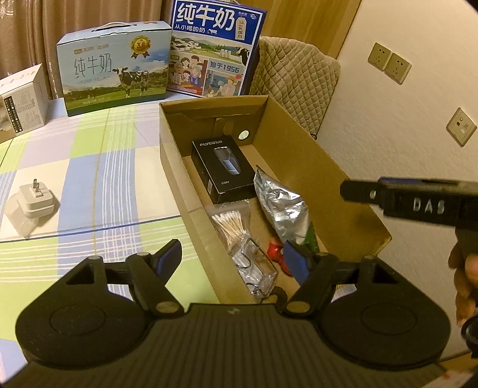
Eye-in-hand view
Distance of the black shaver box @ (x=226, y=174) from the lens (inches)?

The depth of the black shaver box @ (x=226, y=174) is 14.2 inches.

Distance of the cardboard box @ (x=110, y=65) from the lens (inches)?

The depth of the cardboard box @ (x=110, y=65) is 15.4 inches.

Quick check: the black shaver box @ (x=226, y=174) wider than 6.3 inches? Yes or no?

no

